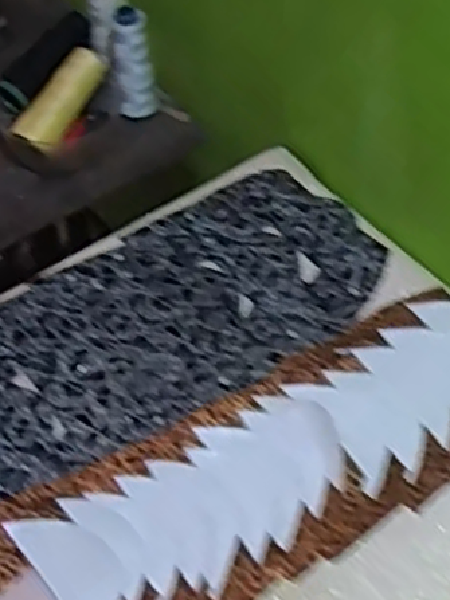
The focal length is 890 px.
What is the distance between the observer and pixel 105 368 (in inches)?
27.88

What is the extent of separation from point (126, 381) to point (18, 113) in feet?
0.97

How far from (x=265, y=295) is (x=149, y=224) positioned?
128mm

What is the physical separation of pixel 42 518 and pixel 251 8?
53.5cm

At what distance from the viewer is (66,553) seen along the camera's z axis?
609 mm

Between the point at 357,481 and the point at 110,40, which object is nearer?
the point at 357,481

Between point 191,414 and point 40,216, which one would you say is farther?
point 40,216

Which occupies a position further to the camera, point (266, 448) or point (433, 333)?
point (433, 333)

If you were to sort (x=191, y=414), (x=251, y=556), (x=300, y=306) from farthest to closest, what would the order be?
(x=300, y=306) → (x=191, y=414) → (x=251, y=556)

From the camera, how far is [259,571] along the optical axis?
601 mm

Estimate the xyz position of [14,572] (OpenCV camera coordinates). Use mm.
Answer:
(-145, 187, 609)

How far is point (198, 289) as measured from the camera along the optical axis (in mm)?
751

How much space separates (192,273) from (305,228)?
114 millimetres

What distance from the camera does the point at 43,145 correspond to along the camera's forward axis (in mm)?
844

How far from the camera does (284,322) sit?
73.6 centimetres

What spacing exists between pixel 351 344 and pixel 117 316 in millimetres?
193

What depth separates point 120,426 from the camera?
67.8cm

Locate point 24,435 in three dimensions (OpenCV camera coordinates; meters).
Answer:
(-0.151, 0.102, 0.670)

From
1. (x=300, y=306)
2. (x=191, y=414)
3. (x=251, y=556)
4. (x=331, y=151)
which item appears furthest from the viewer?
(x=331, y=151)

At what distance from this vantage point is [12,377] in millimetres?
701

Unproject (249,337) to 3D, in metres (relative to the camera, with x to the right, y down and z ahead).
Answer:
(0.020, 0.031, 0.726)

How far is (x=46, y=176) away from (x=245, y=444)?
0.36 m

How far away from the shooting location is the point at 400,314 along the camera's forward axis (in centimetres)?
73.5
